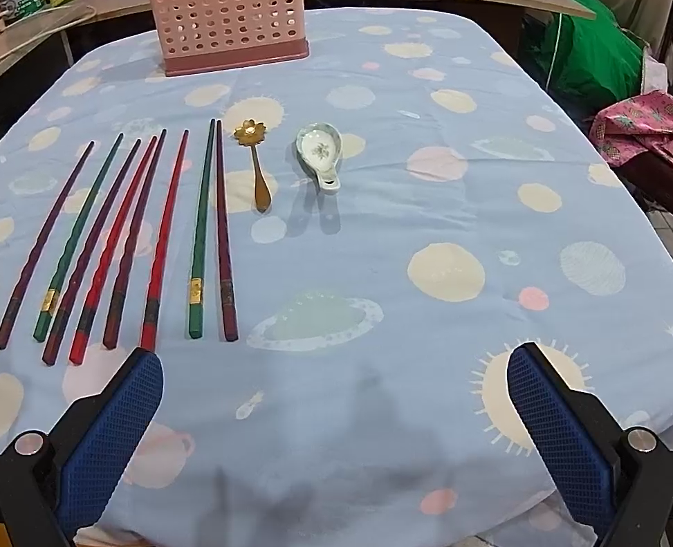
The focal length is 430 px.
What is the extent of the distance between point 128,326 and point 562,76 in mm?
1043

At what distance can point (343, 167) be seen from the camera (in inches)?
12.92

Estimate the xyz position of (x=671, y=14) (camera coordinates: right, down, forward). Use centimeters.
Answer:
(105.4, -76.7, 83.3)

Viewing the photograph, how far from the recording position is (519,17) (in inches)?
30.35

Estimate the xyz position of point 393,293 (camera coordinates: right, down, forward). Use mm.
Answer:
(33, 12, 250)

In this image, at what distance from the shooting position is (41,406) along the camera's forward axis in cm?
20.2

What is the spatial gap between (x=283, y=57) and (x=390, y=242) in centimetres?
32.5

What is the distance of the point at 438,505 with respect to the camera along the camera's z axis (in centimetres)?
17.5

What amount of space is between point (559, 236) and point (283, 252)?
192mm

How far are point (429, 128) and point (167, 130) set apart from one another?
0.250 metres

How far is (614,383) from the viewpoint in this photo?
0.656ft

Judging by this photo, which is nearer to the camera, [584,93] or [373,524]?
[373,524]

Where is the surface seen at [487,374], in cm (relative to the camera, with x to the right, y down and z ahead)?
(7.9, 5.4, 21.2)

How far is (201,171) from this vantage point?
335mm

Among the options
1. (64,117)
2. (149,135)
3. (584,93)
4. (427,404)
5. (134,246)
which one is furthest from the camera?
(584,93)

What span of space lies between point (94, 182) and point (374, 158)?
248 mm

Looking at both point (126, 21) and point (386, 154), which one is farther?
point (126, 21)

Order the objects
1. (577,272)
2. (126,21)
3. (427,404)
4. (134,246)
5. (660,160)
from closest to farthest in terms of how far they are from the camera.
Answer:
1. (427,404)
2. (577,272)
3. (134,246)
4. (126,21)
5. (660,160)

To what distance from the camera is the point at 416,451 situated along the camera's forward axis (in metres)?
0.190

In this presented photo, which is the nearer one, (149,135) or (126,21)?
(149,135)

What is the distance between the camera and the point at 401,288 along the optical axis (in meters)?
0.253

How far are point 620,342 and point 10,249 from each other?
1.487 feet

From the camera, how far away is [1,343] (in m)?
0.226
